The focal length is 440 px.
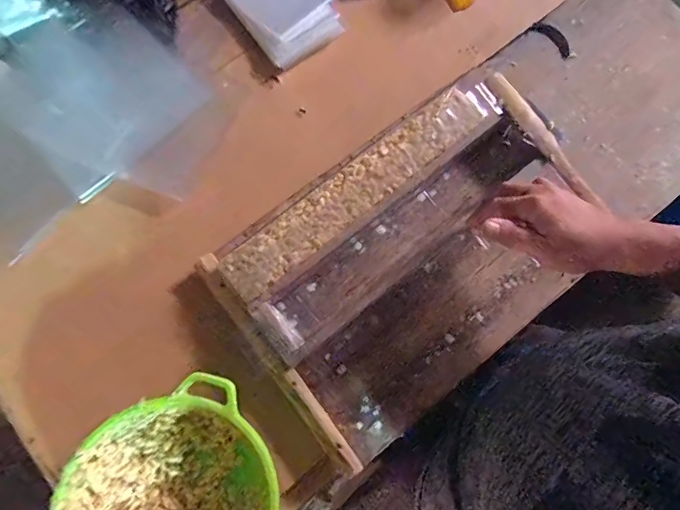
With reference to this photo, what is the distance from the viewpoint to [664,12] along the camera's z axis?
561 mm

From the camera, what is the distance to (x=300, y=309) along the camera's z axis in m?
0.544

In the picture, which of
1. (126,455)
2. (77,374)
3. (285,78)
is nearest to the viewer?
(126,455)

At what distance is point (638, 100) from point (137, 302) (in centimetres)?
72.2

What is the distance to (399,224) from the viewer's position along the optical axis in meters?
0.553

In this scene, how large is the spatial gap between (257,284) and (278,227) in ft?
0.234

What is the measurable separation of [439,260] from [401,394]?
168 mm

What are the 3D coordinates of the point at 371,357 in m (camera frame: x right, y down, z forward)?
(0.039, 0.123, 0.521)

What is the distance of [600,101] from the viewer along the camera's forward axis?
0.560 m

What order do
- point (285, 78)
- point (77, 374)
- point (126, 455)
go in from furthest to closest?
point (285, 78) → point (77, 374) → point (126, 455)

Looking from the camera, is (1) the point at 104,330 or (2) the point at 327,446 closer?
(2) the point at 327,446

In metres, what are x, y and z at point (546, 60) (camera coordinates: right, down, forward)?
(0.284, -0.266, 0.578)

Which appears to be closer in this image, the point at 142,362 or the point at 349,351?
the point at 349,351

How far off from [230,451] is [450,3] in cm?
70.6

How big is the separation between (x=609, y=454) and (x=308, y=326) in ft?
1.159

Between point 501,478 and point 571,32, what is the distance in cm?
57.4

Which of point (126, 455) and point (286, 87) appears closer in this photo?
point (126, 455)

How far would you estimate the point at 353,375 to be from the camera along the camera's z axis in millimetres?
519

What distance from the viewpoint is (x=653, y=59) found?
1.810 ft

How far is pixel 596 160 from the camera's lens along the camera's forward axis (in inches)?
21.46

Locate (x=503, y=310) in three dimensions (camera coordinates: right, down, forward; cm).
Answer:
(20.1, 6.8, 51.8)

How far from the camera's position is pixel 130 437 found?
491mm

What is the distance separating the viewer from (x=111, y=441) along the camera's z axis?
47.7 centimetres
